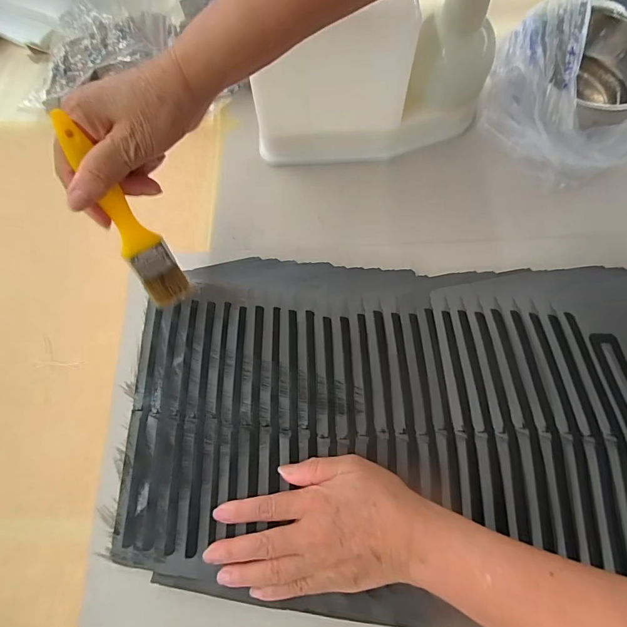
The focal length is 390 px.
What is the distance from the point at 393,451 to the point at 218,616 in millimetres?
188

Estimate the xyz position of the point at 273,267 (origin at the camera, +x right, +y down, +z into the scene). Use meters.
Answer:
(-0.041, -0.047, 0.403)

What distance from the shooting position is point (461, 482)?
1.023 feet

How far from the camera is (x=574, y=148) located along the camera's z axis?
378 mm

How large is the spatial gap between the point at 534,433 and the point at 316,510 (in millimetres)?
192

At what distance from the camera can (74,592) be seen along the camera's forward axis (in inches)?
12.62

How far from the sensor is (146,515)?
0.34m

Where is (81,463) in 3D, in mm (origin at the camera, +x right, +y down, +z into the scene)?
(-208, 135, 352)

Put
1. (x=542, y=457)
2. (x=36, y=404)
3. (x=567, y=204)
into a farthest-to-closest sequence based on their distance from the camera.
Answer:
(x=567, y=204) > (x=36, y=404) > (x=542, y=457)

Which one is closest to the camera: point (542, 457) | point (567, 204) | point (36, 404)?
point (542, 457)

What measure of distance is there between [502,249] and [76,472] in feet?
1.51

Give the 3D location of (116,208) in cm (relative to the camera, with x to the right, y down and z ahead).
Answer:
(-15.6, -8.3, 31.2)

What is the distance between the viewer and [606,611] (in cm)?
20.5

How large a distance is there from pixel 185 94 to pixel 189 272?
7.16 inches

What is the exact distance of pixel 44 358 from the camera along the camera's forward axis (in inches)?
15.12

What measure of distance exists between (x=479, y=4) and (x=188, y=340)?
407 mm

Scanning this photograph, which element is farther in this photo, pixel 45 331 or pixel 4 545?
pixel 45 331

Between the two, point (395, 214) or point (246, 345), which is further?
point (395, 214)

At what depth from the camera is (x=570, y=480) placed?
1.013 feet

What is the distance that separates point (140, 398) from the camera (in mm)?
372

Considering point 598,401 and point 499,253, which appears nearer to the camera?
point 598,401

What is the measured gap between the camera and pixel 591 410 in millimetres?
340

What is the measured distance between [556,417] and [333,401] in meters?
0.19
